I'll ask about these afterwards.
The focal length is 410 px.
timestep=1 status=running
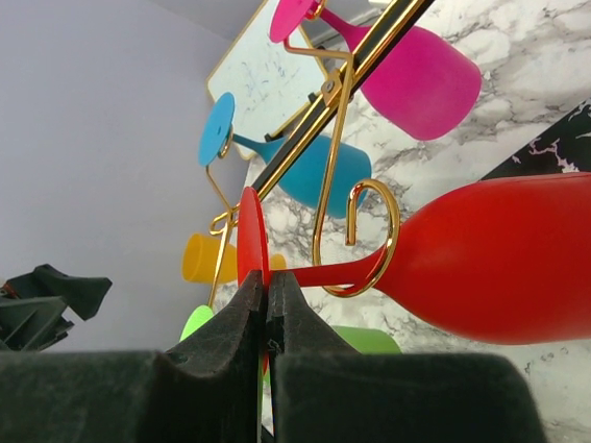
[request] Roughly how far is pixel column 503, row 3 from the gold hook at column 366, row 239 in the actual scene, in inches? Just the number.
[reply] 13.3
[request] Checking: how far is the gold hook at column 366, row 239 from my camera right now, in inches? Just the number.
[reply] 23.2
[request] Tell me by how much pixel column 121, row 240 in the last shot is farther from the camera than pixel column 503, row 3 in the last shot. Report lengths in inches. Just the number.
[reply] 14.9
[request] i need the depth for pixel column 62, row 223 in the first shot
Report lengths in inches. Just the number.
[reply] 32.0
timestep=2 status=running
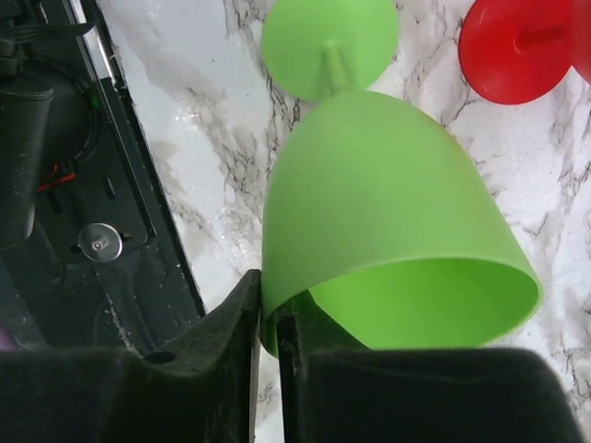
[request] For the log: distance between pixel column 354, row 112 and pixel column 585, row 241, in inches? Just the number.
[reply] 9.9
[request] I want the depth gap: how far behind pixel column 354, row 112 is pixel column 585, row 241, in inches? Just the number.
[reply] 6.1
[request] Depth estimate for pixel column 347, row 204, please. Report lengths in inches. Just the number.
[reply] 4.4
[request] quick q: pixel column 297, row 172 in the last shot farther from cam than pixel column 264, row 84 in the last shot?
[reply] no
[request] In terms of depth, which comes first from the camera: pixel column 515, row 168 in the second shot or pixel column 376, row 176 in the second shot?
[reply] pixel column 376, row 176 in the second shot
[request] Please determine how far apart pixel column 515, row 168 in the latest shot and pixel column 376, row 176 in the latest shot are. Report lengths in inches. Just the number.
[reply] 8.2
